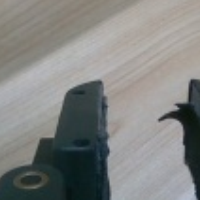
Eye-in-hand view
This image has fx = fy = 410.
> How far is the spot at (81, 0) from me, looking through this camera?
The spot at (81, 0) lies at roughly 200 mm from the camera.
> From where this photo was taken, how far away is the spot at (38, 51)?
The scene depth at the spot at (38, 51) is 185 mm.
> Please tell me the depth of the spot at (114, 183) as seen from the camera.
The photo places the spot at (114, 183) at a depth of 174 mm.
> How far away does the spot at (161, 150) sit from the point where this was shot?
In this image, the depth of the spot at (161, 150) is roughly 185 mm.
> Tell me the distance between the spot at (81, 0) and the spot at (50, 4).
The distance from the spot at (81, 0) to the spot at (50, 4) is 16 mm.
> Let me know the depth of the spot at (50, 4).
The spot at (50, 4) sits 195 mm from the camera.
